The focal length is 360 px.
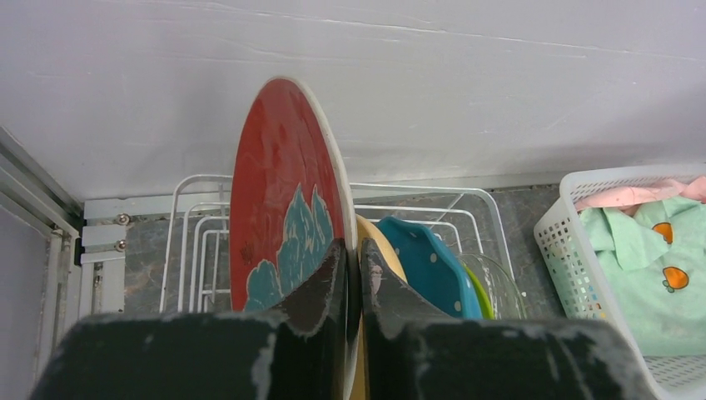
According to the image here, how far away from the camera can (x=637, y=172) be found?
485 millimetres

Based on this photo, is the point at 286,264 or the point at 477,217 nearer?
the point at 286,264

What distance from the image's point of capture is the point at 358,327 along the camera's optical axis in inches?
4.39

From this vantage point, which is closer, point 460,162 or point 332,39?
point 332,39

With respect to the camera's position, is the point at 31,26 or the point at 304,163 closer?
the point at 304,163

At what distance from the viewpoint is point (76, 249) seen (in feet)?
1.208

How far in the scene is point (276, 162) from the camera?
0.202 meters

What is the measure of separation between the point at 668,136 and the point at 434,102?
483 millimetres

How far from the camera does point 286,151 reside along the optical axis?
0.618 ft

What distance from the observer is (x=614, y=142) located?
55.4 centimetres

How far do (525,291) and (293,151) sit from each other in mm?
420

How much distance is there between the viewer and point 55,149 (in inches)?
11.85

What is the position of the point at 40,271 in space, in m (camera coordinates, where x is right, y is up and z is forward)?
(-0.321, -0.070, 0.359)

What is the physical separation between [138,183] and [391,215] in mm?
292

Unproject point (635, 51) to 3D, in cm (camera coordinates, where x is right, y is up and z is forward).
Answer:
(27.1, 14.7, 34.9)

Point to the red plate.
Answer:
(279, 192)

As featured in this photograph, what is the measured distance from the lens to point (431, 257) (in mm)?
275

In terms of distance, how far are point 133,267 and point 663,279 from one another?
2.254 feet

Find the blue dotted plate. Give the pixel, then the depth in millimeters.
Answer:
(425, 267), 282 millimeters
